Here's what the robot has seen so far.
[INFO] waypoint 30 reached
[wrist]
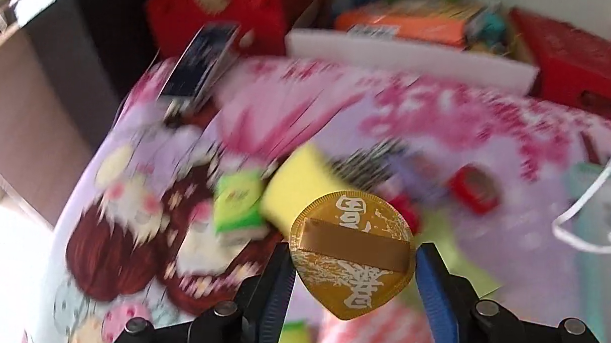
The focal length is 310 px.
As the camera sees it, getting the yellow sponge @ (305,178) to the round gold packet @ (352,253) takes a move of 4.0 centimeters right, 2.5 centimeters down and 14.2 centimeters back.
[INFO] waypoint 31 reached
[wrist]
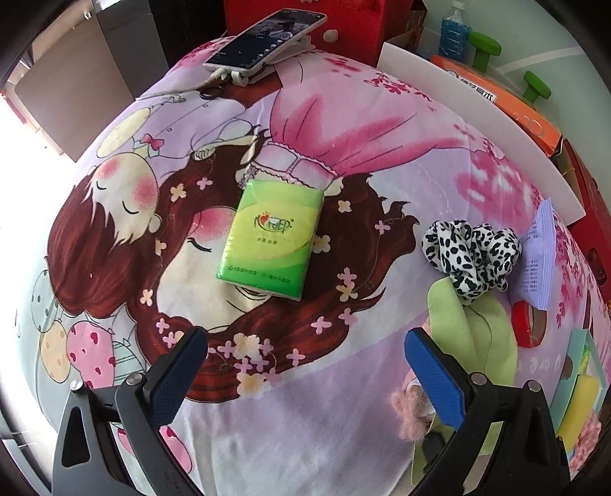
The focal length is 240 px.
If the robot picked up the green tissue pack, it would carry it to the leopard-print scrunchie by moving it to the right in the frame.
